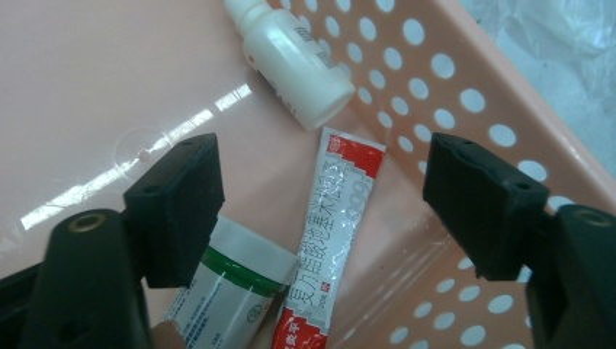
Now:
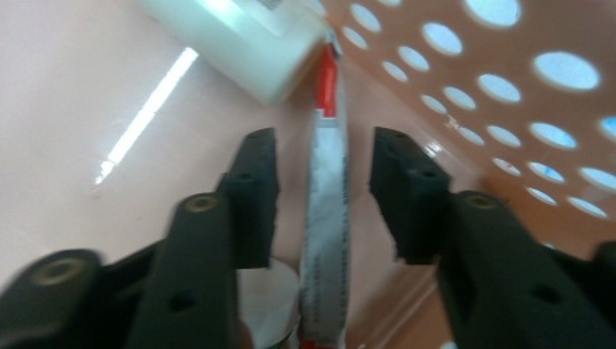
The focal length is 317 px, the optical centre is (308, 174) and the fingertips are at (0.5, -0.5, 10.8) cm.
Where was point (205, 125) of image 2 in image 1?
[252, 135]
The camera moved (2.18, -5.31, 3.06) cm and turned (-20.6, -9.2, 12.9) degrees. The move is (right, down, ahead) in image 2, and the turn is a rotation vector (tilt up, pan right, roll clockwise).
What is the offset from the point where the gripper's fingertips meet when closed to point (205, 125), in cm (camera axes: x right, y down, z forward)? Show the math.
In image 1: (252, 135)
Lens distortion: small
Without the rotation = (252, 135) rotated by (20.6, 9.2, -12.9) degrees = (279, 21)
Disparity in y = 21 - 125 = -104 px
Pixels from centre = 21 - 174 = -153 px
Depth = (focal length · move down - pixels from centre · move ahead) / disparity = (317 · (-5.31) - (-153) · 3.06) / (-104) = (-1683.27 - (-468.18)) / (-104) = -1215.09 / (-104) = 11.7 cm
Right of the camera = (x - centre x) · depth / focal length = (205 - 308) · 11.7 / 317 = -3.8 cm
Down from the camera = (y - centre y) · depth / focal length = (125 - 174) · 11.7 / 317 = -1.8 cm
Offset = (right, down, depth) - fingertips = (-3.8, -1.8, 11.7) - (0.5, -0.5, 10.8) = (-4.3, -1.3, 0.9) cm
Between the fingers? maybe
